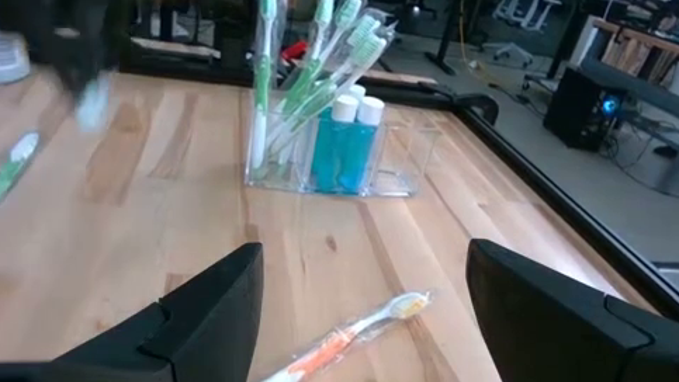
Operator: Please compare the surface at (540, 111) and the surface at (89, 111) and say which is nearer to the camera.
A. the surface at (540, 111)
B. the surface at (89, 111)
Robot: B
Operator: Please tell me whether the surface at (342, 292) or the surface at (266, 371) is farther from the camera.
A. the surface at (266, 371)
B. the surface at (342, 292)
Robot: B
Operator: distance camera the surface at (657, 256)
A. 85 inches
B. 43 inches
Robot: A
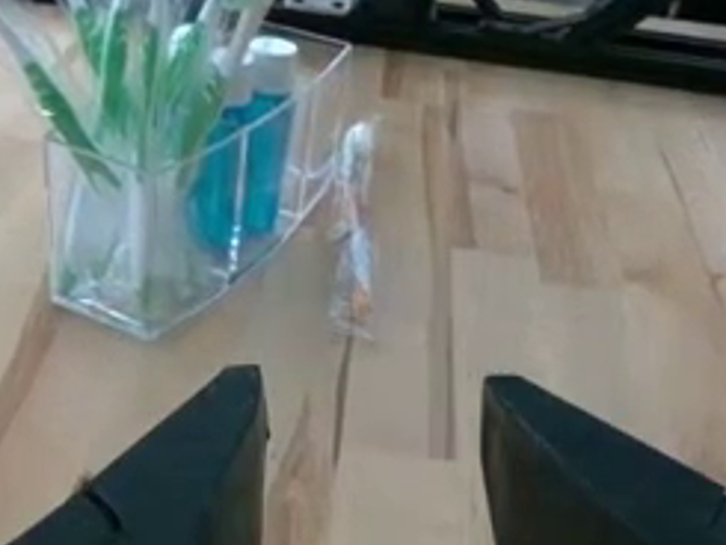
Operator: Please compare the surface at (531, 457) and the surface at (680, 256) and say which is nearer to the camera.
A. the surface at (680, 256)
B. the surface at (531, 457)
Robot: B
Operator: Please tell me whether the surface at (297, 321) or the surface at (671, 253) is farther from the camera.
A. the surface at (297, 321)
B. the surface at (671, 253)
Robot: B
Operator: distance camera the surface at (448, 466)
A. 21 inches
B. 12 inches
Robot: B
